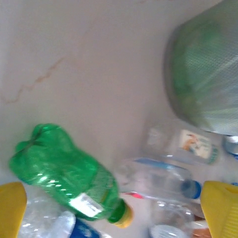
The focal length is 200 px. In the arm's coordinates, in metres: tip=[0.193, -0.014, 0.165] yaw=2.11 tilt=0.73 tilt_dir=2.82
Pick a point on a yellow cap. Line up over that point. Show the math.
Yellow cap: at (125, 217)
Where the gripper would land: (52, 158)
Gap right in the picture ≈ 0.090 m
Gap up in the picture ≈ -0.084 m
Picture right, in the arm's axes = (cos(yaw), sin(yaw)) = (cos(2.11), sin(2.11)) = (-0.513, 0.858)
Picture up, in the arm's axes = (-sin(yaw), cos(yaw)) = (-0.858, -0.513)
Move = gap right · picture right + gap up · picture up = 0.090 · (-0.513, 0.858) + (-0.084) · (-0.858, -0.513) = (0.026, 0.120) m
Goal = tip + move = (0.193, -0.014) + (0.026, 0.120) = (0.219, 0.106) m
Length of the move = √(0.026² + 0.120²) = 0.123 m
Already lined up (within 0.02 m)? 0.123 ≥ 0.02, so no
